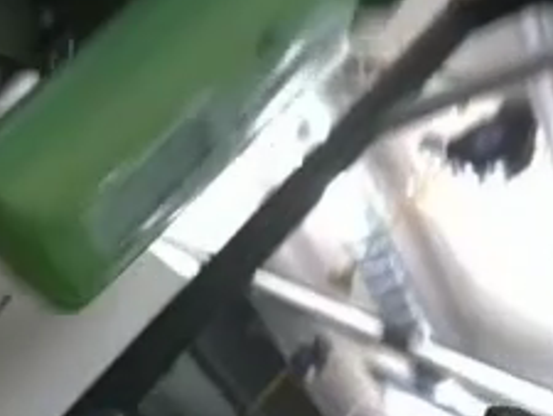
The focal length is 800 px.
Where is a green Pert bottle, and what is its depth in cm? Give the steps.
Location: (79, 176)
Edges: (132, 3), (254, 135)
Size in pixels = √((254 − 132)² + (135 − 3)²) = 180 px
Real size ≈ 2.9 cm
Distance = focal length × real size / size in pixels = 800 × 2.9 / 180 = 12.9 cm
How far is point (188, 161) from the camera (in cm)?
13.0
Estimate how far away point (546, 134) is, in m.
2.511
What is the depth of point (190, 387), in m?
5.744
